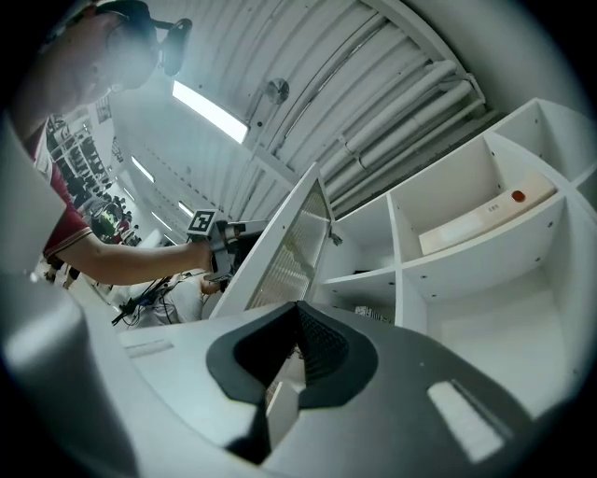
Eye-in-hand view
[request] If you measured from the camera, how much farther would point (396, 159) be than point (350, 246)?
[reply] 6.6 inches
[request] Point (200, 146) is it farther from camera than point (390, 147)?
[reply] Yep
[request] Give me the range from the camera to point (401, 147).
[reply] 29.9 inches
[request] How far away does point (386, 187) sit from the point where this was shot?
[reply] 39.3 inches
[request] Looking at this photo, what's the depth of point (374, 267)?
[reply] 22.8 inches
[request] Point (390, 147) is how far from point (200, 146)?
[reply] 98.0 inches
